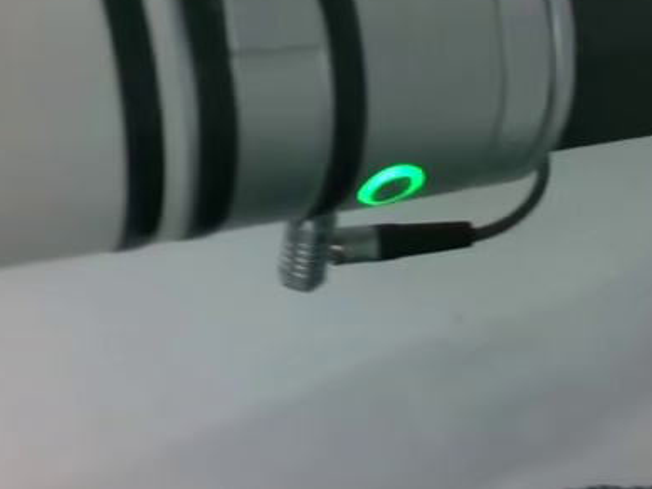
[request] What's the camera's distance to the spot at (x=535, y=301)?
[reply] Roughly 38.0 centimeters from the viewpoint.
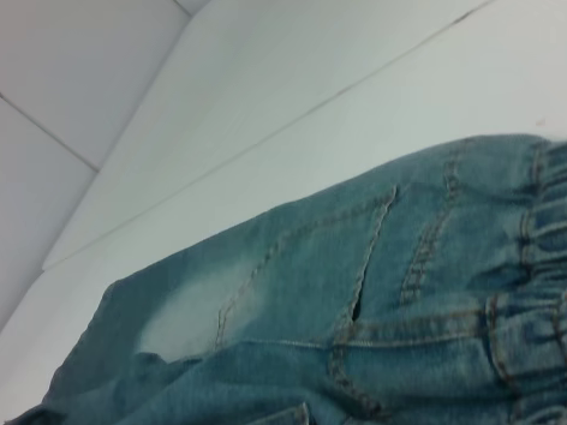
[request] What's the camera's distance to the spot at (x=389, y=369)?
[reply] Roughly 30.1 centimeters from the viewpoint.
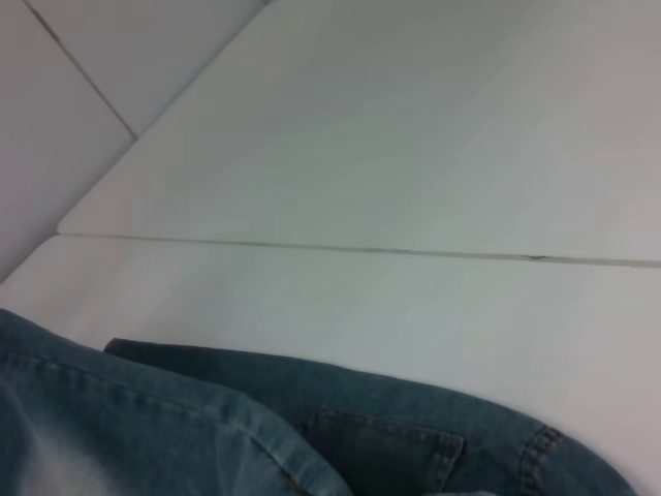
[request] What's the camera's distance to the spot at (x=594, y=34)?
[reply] Roughly 58.6 centimeters from the viewpoint.
